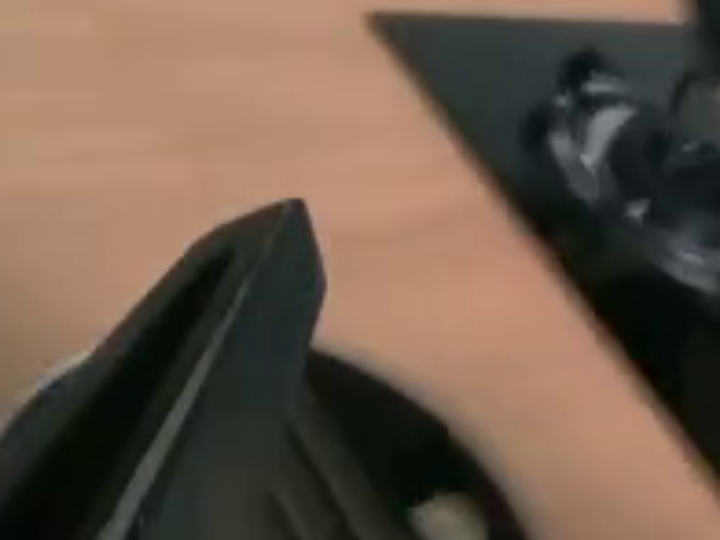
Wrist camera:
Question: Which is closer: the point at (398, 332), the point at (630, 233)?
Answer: point at (398, 332)

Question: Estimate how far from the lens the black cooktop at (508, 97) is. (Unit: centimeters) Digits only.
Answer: 80.3

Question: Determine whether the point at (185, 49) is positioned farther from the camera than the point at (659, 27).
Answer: no

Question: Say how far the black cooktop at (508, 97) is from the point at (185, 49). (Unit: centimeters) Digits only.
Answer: 22.3

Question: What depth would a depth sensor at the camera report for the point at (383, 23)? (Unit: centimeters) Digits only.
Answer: 78.5

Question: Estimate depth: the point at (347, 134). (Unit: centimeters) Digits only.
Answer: 69.7

